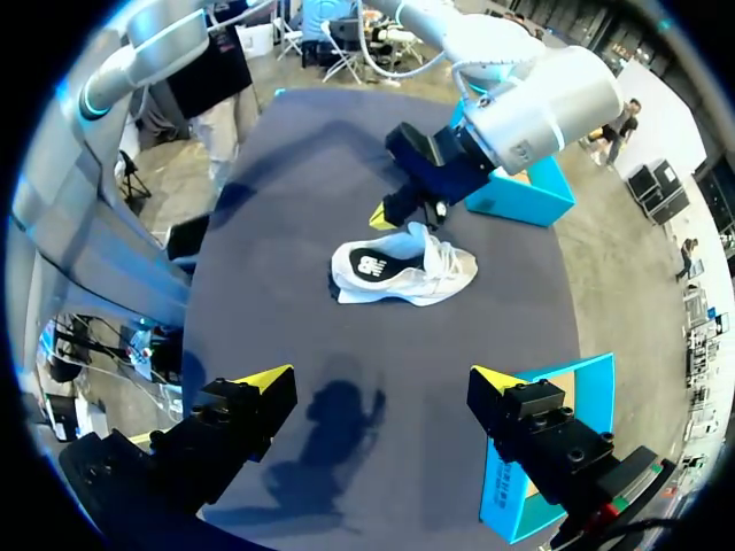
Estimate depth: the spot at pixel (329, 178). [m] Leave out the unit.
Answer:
0.548
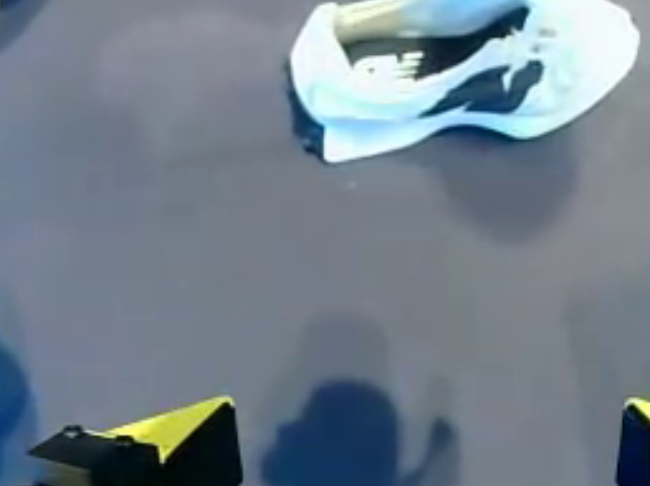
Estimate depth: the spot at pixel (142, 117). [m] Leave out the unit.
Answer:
0.419
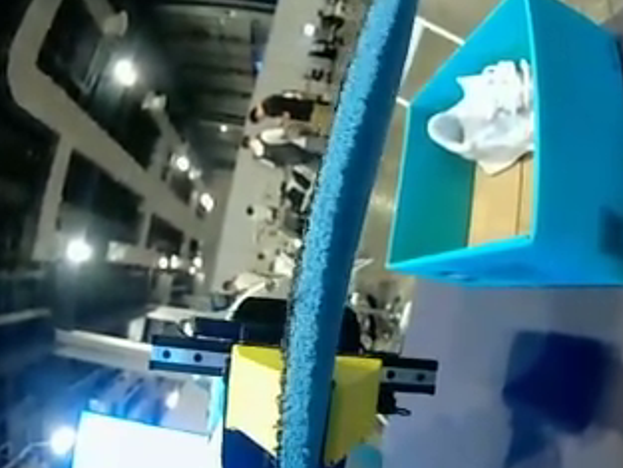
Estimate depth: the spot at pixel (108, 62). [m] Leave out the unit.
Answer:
6.053
